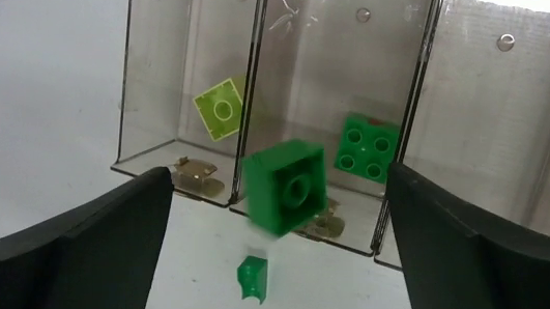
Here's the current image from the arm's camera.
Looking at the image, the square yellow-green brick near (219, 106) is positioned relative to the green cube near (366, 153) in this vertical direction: up.
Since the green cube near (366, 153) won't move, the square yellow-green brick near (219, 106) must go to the right in the image to meet it.
